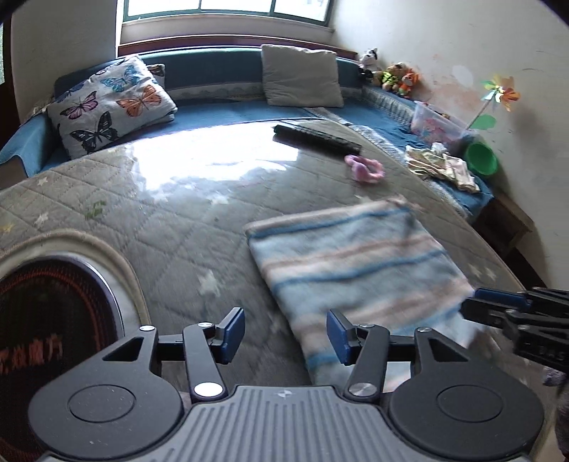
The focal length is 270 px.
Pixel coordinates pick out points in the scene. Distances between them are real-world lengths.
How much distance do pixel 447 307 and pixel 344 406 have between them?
212 mm

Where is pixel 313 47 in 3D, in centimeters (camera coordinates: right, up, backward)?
(26.5, 189.6, -194.5)

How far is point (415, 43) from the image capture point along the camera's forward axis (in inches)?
55.76

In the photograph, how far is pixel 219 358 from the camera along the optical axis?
99 millimetres

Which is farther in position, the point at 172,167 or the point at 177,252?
the point at 172,167

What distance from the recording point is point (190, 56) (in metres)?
1.233

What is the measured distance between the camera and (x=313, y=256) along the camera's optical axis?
0.773 feet

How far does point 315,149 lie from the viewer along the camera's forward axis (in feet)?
1.442

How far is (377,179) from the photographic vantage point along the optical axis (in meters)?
0.393

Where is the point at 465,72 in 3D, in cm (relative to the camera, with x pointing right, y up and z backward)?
(124.5, 122.9, -119.5)

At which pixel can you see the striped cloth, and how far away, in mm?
[355,263], 232 mm

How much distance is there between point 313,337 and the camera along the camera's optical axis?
172mm

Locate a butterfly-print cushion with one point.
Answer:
(110, 103)

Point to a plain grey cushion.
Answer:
(302, 76)

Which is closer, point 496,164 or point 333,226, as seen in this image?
point 333,226

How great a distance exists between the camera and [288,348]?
0.196 meters

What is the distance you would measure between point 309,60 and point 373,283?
186.4 cm

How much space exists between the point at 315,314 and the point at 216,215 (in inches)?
6.46

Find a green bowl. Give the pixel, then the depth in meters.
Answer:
(479, 158), 1.305 meters

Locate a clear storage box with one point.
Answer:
(433,122)

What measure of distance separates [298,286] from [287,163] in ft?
0.804

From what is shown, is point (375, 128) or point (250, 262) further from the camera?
point (375, 128)
